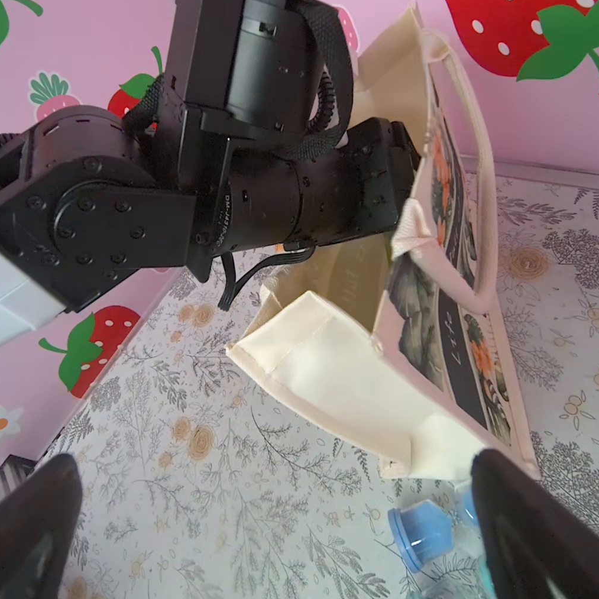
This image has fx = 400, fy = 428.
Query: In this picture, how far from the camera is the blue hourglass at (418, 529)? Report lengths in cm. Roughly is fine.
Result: 33cm or so.
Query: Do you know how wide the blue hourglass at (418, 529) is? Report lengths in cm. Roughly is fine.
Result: Approximately 5cm.
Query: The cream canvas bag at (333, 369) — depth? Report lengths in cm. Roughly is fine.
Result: Maybe 26cm.
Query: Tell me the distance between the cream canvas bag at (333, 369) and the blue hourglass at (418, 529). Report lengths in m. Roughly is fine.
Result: About 0.18m.
